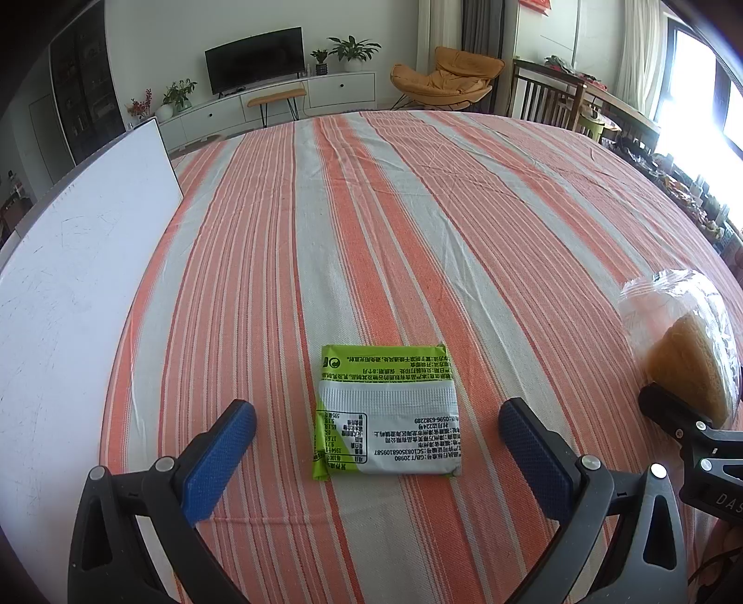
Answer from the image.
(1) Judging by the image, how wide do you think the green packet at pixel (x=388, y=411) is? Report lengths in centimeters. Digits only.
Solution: 5.4
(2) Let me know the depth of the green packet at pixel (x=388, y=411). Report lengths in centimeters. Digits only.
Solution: 10.3
